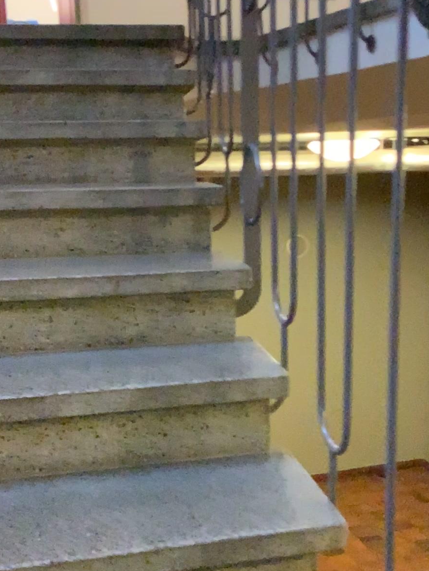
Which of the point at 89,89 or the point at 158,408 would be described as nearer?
the point at 158,408

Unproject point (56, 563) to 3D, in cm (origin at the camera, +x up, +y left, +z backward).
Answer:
(-41, 23, -112)

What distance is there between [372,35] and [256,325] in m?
0.93

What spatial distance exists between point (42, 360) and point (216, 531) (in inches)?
23.4

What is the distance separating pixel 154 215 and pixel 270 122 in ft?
2.33

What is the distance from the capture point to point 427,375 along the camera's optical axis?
1.13 m

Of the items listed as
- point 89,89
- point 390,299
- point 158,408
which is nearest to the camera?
point 390,299

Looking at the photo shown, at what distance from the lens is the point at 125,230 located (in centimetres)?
197

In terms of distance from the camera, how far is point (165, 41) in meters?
2.72

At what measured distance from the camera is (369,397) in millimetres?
1305

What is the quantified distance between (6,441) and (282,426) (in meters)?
0.52

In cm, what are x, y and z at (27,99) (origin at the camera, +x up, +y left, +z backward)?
(54, 55, -234)

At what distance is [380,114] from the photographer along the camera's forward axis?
8.38ft

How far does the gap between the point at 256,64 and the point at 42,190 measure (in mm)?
609

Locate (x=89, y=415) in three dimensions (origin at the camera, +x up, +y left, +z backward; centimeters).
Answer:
(-24, 23, -141)

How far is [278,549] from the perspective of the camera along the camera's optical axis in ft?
3.90

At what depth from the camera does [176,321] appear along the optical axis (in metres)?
1.72

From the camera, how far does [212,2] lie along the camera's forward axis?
216 cm

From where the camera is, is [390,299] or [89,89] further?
[89,89]

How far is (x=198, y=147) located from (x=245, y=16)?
53cm

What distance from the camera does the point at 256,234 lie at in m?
1.78

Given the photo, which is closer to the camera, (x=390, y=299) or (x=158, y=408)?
(x=390, y=299)

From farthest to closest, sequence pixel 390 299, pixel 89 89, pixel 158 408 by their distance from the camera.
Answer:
pixel 89 89 → pixel 158 408 → pixel 390 299
